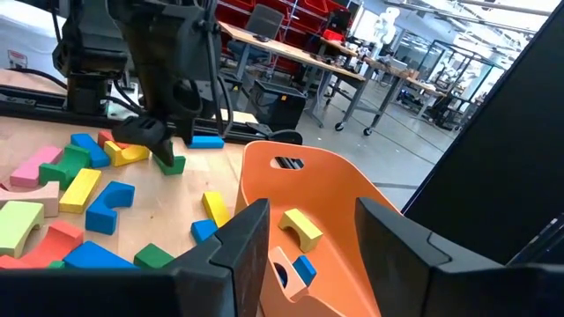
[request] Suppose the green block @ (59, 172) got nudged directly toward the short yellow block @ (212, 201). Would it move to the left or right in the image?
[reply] right
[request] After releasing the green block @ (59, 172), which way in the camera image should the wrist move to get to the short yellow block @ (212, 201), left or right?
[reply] right
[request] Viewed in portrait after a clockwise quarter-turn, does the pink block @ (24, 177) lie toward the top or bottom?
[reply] top
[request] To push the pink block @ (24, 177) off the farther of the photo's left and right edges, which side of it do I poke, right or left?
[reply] left
